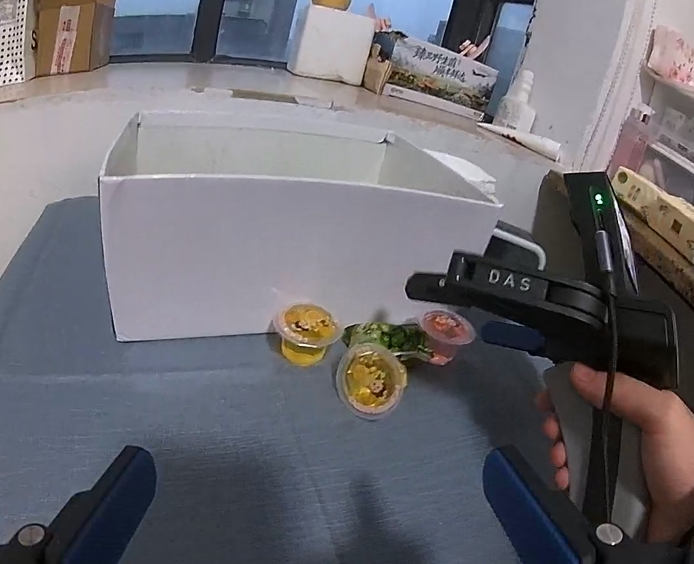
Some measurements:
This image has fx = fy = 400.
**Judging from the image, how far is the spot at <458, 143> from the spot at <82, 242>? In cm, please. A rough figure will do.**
About 57 centimetres

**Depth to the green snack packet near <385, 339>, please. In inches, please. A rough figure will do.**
About 11 inches

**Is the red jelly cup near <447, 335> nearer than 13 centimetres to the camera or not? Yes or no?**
No

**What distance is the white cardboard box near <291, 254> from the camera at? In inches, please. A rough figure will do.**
About 10 inches

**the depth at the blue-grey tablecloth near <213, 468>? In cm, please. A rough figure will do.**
About 19 centimetres

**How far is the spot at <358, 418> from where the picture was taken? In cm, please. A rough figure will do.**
About 24 centimetres

